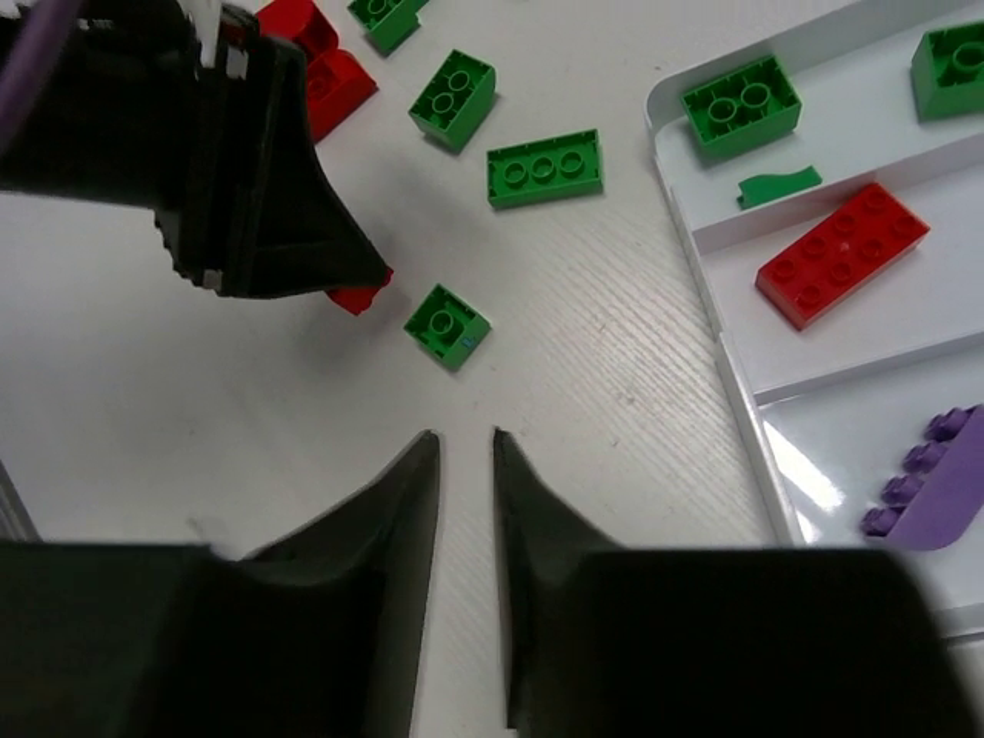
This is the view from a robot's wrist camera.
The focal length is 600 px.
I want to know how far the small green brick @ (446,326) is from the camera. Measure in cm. Somewhere near 33.2 cm.
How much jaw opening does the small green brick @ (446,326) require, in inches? Maybe 1.5 in.
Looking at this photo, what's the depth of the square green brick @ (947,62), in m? The depth is 0.274 m.
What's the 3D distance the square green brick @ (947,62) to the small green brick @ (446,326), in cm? Approximately 26.8 cm.
